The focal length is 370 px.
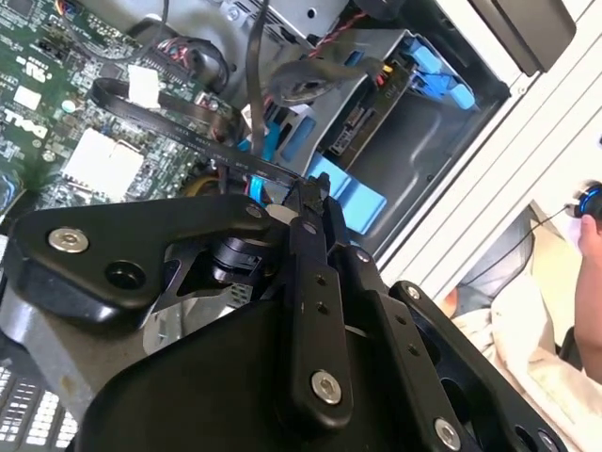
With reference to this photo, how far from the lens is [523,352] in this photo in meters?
0.713

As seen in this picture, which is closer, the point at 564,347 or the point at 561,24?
the point at 561,24

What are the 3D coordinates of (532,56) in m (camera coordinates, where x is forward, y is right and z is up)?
(0.185, 0.117, 0.085)

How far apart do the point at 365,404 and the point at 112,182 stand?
27.8 cm

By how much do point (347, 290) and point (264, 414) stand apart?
0.053 m

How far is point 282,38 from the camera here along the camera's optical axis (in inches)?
10.80

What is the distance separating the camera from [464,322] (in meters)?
0.752

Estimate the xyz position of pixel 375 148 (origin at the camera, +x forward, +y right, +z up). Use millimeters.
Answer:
(274, 56, 57)

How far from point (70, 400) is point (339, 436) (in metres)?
0.046

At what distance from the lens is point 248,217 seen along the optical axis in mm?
108

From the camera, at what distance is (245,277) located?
10.8cm

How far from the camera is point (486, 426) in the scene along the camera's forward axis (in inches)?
3.23

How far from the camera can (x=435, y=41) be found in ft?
0.615

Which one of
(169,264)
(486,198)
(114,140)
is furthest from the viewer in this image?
(486,198)

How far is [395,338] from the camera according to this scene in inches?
3.26

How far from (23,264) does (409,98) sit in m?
0.261

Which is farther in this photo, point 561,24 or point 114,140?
point 114,140
